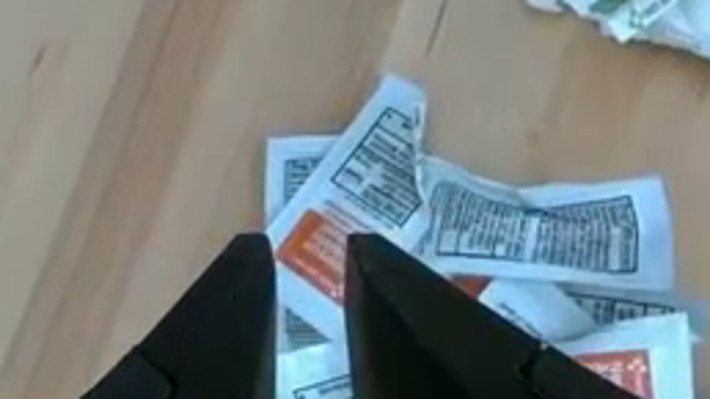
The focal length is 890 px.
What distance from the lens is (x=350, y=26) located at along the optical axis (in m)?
0.239

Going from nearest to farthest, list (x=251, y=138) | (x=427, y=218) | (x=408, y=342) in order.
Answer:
(x=408, y=342)
(x=427, y=218)
(x=251, y=138)

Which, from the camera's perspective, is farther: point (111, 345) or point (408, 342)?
point (111, 345)

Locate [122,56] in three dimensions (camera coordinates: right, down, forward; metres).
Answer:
(-0.066, -0.041, 0.247)

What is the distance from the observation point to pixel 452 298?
8.8cm

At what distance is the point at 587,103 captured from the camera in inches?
8.79

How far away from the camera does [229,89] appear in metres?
0.239

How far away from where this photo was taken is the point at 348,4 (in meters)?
0.241

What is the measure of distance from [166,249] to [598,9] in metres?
0.119

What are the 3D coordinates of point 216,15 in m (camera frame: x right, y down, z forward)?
(-0.039, -0.052, 0.246)

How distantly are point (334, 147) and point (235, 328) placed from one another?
0.485 ft

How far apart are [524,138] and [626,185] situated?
0.091 ft

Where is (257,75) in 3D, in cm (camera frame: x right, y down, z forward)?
(-2.7, -3.4, 23.9)

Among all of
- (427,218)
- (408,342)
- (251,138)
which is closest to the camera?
(408,342)

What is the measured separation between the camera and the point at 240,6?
0.807ft

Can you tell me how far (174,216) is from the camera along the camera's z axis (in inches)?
9.05

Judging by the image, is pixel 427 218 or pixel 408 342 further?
pixel 427 218

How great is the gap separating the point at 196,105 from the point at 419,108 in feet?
0.198

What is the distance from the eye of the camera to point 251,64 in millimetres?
240

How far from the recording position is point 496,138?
22.3 cm

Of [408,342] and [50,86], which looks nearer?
[408,342]

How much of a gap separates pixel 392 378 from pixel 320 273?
0.127 meters

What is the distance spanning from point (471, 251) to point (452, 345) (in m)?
0.130
